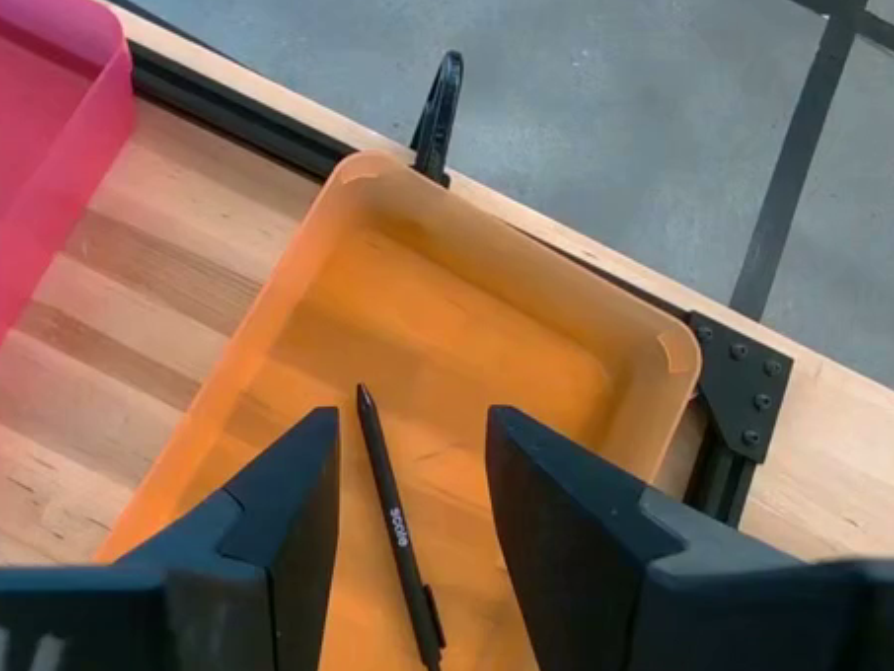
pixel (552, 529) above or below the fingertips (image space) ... below
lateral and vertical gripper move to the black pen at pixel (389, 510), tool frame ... 0.3 cm to the right, 14.1 cm down
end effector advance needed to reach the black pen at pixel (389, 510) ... 16.9 cm
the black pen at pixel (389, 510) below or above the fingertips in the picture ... below
